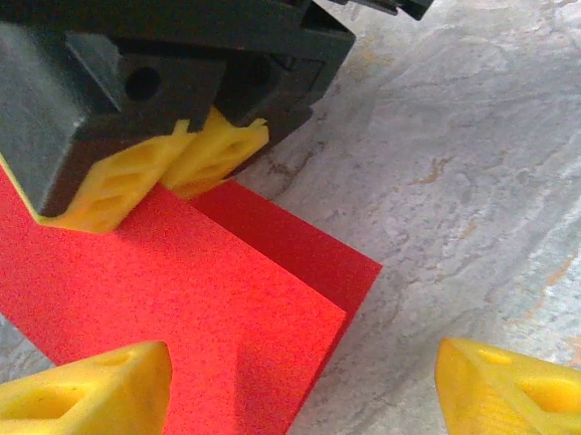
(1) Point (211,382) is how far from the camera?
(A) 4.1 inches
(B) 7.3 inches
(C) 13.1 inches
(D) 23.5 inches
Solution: (A)
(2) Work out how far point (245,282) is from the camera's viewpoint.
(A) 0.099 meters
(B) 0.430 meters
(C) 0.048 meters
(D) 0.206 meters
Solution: (A)
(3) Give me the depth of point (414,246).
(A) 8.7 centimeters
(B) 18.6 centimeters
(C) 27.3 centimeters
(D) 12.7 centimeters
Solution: (D)
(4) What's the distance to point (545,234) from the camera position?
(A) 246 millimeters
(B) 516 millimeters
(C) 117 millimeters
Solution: (C)
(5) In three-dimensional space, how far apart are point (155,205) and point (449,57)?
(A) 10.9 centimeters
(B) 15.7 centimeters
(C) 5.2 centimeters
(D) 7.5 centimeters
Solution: (A)
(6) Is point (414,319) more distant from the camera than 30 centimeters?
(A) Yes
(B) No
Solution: (B)
